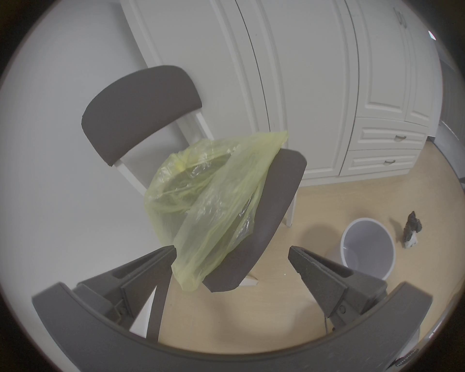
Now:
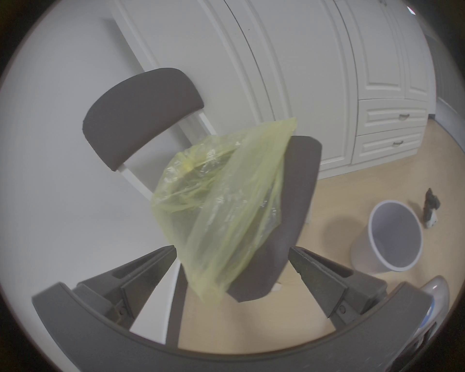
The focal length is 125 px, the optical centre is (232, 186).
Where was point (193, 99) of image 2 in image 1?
[192, 99]
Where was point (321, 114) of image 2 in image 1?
[315, 127]
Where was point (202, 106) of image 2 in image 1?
[200, 106]
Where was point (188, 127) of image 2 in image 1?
[185, 124]
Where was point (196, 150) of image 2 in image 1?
[189, 153]
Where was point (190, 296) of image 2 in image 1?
[174, 284]
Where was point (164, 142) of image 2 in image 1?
[159, 134]
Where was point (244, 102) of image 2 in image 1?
[241, 107]
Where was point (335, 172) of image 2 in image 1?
[322, 181]
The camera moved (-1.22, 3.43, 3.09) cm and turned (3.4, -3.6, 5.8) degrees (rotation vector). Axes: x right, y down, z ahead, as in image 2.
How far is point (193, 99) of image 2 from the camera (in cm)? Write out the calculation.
Same point in image 1: (192, 99)
Lens distortion: too large to triangulate
Estimated depth ≈ 37.8 cm
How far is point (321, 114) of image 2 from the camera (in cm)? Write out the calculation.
Same point in image 1: (315, 127)
Lens distortion: too large to triangulate
Estimated depth ≈ 40.9 cm
